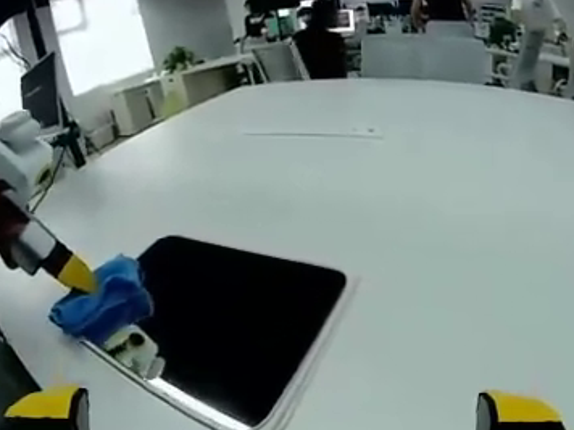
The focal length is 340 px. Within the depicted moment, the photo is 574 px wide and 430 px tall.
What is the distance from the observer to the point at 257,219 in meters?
0.383

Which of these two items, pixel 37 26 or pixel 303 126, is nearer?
pixel 303 126

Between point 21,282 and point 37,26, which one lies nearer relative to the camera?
point 21,282

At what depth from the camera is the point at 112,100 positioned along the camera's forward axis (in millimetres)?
4161

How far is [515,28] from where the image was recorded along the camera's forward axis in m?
2.114

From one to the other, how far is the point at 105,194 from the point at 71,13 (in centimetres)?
484.7

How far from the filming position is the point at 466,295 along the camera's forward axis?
0.791 feet

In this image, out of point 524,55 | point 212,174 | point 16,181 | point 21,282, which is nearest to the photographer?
point 16,181

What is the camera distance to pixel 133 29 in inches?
169.72

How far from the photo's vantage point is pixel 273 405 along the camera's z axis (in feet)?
0.610

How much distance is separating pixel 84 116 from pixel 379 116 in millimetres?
4588

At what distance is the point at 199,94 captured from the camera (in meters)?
3.674

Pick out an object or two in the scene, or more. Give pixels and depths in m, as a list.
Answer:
- cloth [102,300]: 0.263 m

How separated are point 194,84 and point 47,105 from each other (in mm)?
3053

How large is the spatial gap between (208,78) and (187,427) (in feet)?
13.326

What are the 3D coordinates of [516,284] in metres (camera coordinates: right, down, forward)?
(0.198, 0.054, 0.239)

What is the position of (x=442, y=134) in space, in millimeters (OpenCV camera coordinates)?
(276, -146, 548)

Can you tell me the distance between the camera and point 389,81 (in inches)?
40.12
